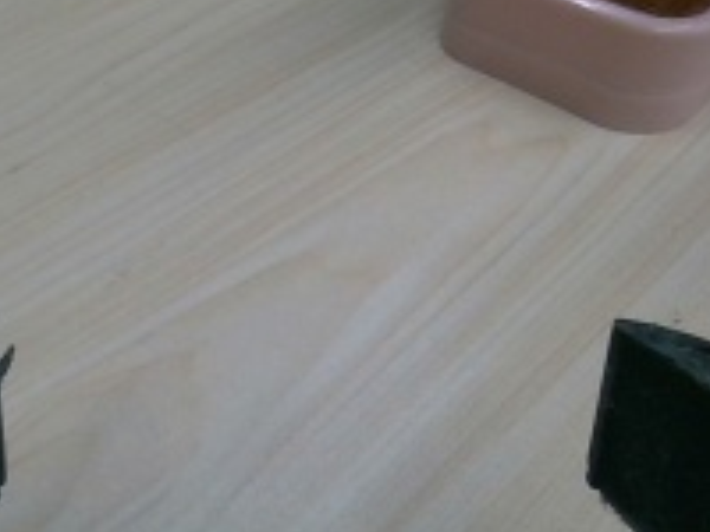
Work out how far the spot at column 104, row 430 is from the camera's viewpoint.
approximately 17.2 centimeters
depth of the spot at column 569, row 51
approximately 24.7 centimeters
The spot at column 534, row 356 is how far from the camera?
approximately 19.5 centimeters
